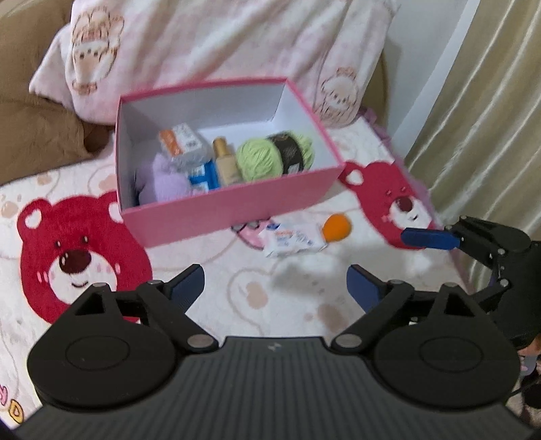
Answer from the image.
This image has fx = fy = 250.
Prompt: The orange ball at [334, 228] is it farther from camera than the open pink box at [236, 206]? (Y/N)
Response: Y

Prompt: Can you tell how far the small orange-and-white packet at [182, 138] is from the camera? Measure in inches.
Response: It's roughly 14.2 inches from the lens.

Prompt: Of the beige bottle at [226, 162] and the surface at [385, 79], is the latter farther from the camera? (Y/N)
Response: Y

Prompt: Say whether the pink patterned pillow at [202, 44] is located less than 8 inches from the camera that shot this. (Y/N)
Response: N

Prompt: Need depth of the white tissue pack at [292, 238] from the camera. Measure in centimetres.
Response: Roughly 35.1 centimetres.

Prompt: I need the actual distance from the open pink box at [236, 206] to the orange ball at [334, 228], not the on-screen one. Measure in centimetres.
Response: It comes to 15.2 centimetres.

